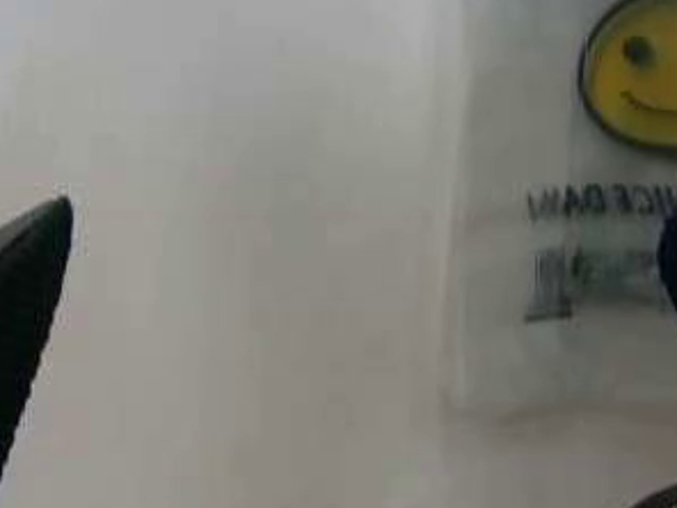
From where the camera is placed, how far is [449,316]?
54.7 cm

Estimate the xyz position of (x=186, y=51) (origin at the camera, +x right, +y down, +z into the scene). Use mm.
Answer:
(-107, -106, 513)

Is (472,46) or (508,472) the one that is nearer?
(472,46)

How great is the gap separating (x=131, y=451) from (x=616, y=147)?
40.9 centimetres

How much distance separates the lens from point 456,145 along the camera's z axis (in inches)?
20.14

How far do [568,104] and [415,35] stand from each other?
112mm

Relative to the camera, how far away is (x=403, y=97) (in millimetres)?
527

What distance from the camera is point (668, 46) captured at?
0.51 meters

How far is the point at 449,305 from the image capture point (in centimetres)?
54.5

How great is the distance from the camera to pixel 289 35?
51.3 centimetres

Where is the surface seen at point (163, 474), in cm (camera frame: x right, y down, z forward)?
(-14.3, 13.5, 60.2)

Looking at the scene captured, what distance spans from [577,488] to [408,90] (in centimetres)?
28.8

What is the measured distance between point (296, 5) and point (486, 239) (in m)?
0.18

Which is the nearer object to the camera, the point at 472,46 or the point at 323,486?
the point at 472,46

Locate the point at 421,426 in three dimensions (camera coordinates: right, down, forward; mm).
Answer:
(66, 103, 598)

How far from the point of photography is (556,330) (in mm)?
567

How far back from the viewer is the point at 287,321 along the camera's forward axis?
569 mm

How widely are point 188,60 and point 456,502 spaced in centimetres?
34.0

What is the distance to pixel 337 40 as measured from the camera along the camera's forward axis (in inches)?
20.27

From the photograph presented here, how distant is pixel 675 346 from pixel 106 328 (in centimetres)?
43.0
